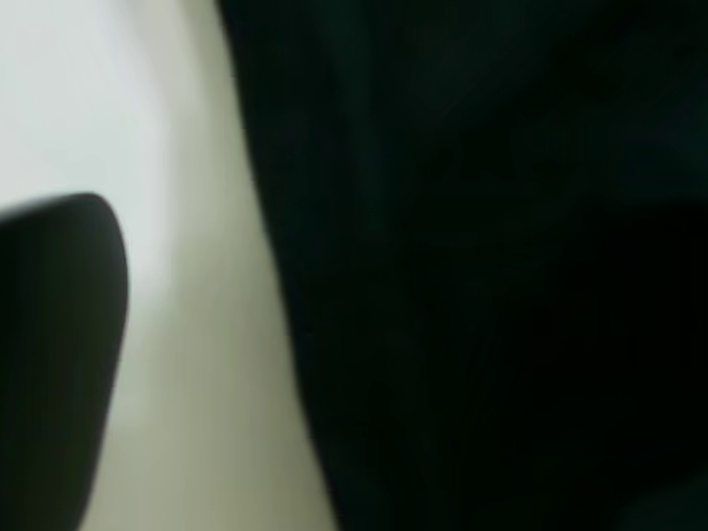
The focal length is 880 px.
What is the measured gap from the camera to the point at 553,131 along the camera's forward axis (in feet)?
0.367

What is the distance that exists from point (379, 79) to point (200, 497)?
68mm

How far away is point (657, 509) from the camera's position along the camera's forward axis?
0.113m

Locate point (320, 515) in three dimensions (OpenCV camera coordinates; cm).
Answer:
(-0.5, 3.8, 13.3)

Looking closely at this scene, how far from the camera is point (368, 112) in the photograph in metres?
0.133

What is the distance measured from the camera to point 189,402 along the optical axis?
0.434 feet

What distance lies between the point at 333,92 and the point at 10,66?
0.045 m

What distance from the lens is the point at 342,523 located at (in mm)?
131

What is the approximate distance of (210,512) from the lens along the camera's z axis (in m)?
0.132

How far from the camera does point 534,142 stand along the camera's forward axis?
0.368 feet

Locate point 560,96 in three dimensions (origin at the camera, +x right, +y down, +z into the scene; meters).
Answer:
(0.027, -0.022, 0.113)

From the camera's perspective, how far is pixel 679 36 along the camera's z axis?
0.369 ft

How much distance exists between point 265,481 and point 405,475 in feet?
0.070

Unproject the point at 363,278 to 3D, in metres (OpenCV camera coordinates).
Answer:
(0.002, 0.002, 0.132)

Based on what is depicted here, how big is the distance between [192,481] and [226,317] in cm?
2.5

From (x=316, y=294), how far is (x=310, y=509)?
33 millimetres

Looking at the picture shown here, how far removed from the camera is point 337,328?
13.3cm
